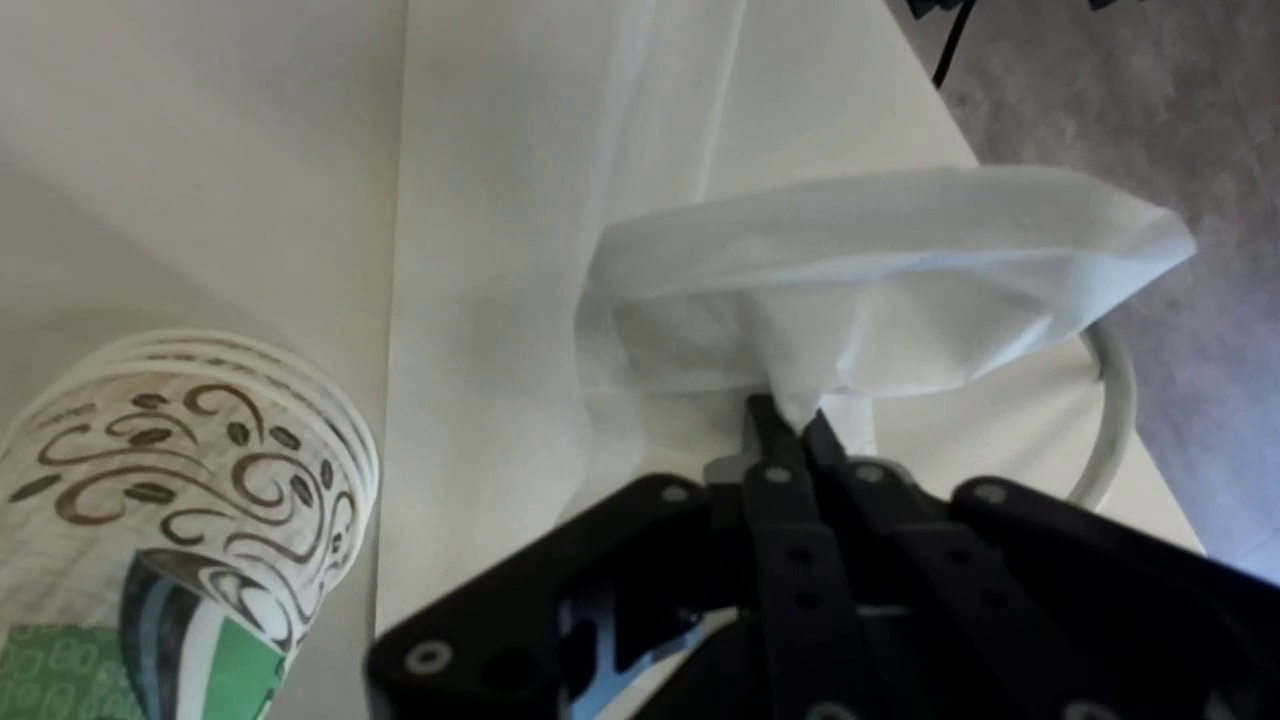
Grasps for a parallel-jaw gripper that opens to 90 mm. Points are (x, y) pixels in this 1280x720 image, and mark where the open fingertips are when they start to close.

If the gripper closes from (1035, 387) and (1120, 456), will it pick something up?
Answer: Yes

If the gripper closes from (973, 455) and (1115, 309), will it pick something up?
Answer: No

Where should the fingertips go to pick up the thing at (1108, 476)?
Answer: [[1030, 399], [1135, 438]]

